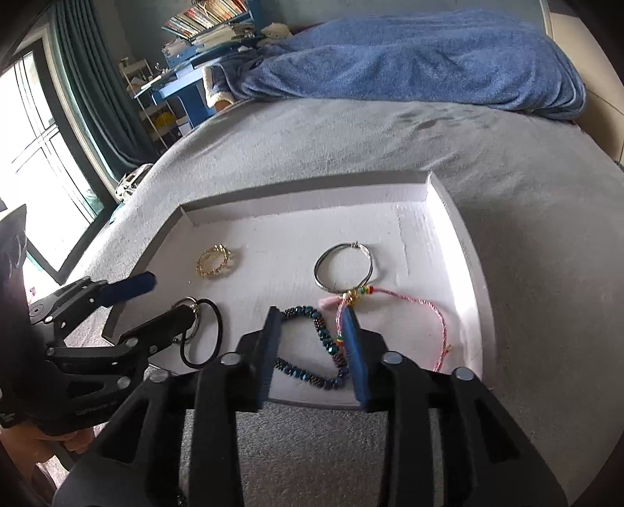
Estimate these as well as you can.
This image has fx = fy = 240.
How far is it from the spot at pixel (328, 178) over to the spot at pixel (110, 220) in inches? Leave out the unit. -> 74.7
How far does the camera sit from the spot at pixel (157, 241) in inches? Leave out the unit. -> 9.3
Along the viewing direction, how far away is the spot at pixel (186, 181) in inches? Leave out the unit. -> 15.9
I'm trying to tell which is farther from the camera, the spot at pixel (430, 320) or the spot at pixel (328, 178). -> spot at pixel (328, 178)
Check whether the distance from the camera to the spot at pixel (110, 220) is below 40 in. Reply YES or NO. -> NO
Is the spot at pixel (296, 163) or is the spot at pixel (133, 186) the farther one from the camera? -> spot at pixel (133, 186)
